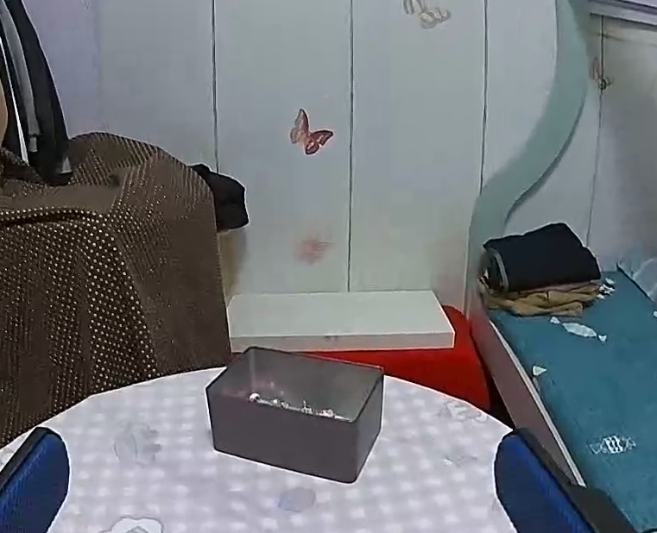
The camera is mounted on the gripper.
the point at (284,416)-the point at (135,307) closer to camera ... the point at (284,416)
depth of the point at (41,419) ... 0.947 m
camera range to the point at (44,271) ... 0.833 m
the point at (630,422) vs the point at (543,108) nearer ... the point at (630,422)
distance from camera to the point at (40,358) ... 0.894 m
the point at (40,358) / the point at (630,422) distance ... 1.159 m
